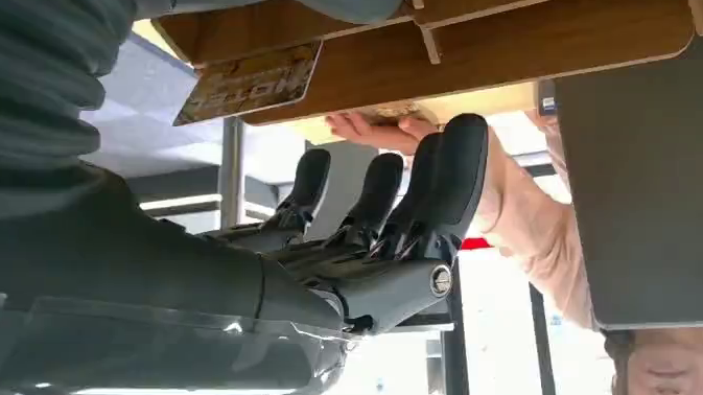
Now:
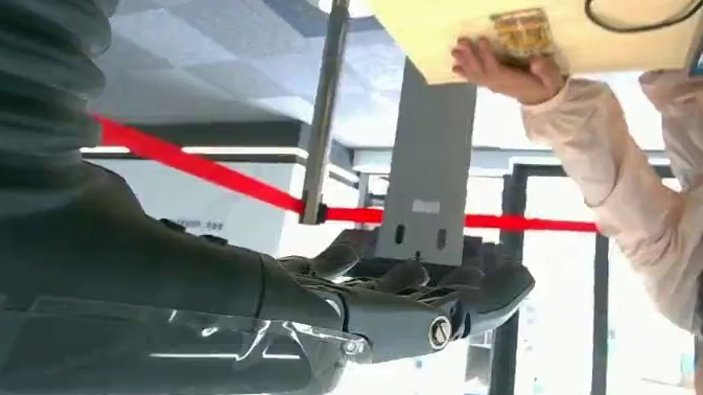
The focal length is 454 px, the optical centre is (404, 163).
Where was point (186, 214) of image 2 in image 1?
hidden
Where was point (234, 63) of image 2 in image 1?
[133, 117]
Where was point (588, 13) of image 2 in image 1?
hidden
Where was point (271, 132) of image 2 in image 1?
[186, 181]
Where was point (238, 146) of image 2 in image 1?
[152, 201]
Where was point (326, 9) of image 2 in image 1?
hidden
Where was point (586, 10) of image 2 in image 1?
hidden
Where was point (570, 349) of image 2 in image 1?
[516, 346]
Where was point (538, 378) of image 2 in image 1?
[491, 381]
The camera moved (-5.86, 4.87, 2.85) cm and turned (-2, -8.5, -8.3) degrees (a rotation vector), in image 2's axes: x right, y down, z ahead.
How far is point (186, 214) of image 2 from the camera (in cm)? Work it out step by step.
Match in image 1: hidden, so can't triangulate
Depth by eye: about 294.5 cm
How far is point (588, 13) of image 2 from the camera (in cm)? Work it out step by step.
Match in image 1: hidden, so can't triangulate
Depth by eye: about 42.1 cm
